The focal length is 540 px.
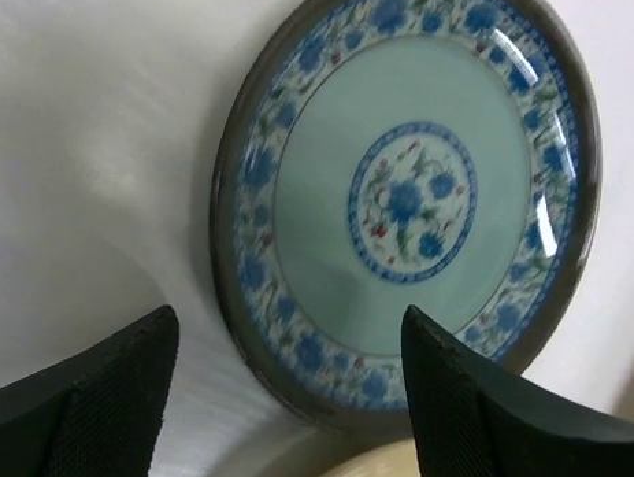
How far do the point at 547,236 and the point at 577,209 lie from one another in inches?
0.60

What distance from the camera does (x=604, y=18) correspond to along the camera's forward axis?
0.699 feet

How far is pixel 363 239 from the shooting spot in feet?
0.576

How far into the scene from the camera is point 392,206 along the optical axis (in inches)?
7.04

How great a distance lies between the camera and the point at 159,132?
0.460 ft

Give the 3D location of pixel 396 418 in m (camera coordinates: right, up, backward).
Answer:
(0.028, -0.063, -0.186)

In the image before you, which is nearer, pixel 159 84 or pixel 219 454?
pixel 159 84

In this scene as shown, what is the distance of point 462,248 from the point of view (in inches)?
7.76

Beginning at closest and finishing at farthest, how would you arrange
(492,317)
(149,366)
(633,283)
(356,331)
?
(149,366)
(356,331)
(492,317)
(633,283)

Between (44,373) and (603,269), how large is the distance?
230 mm

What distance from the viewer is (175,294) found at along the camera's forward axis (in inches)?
5.89

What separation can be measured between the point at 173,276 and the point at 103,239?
0.070 feet

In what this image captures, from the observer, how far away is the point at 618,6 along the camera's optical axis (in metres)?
0.216

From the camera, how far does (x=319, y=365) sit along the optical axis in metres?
0.171

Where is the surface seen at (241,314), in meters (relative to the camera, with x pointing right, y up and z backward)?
(-0.021, -0.021, -0.148)

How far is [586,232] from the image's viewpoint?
0.210 m

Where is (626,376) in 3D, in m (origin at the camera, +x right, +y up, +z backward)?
(0.154, -0.068, -0.267)

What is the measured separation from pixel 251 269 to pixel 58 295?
51 mm

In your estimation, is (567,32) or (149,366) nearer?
(149,366)

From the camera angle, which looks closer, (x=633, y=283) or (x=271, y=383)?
(x=271, y=383)

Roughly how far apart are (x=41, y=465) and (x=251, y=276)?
8.3 cm

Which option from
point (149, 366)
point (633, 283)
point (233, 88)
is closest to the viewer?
point (149, 366)

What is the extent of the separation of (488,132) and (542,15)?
4.1 cm
